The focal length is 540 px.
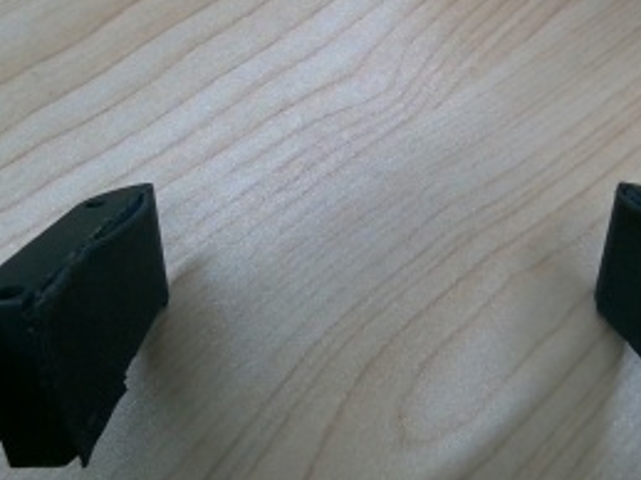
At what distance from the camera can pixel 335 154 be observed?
112mm

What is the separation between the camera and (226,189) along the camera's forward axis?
0.109 m

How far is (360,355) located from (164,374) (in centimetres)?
3.4

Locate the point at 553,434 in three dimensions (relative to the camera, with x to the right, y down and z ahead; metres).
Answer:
(0.040, 0.033, 0.089)

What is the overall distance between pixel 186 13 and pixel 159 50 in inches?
0.49

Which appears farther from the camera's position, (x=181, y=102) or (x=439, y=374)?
(x=181, y=102)

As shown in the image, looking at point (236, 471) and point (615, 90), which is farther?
point (615, 90)

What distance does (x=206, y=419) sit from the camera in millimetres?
93

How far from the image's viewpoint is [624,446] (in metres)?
0.088

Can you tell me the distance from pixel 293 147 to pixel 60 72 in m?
0.056

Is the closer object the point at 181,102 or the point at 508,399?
the point at 508,399

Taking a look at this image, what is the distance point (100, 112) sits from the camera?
0.386 ft

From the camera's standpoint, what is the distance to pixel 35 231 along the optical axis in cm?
10.7

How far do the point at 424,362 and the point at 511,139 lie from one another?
0.168 ft

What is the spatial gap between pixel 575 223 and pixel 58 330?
9.1cm

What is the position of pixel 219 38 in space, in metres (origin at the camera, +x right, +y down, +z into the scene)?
(-0.023, -0.047, 0.125)

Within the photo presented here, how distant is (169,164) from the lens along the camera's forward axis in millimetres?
112

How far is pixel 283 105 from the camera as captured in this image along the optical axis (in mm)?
117

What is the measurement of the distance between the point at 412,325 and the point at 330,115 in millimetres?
48

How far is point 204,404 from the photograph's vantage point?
0.094 meters

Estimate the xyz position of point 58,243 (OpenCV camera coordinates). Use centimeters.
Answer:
(-3.5, 0.0, 7.3)
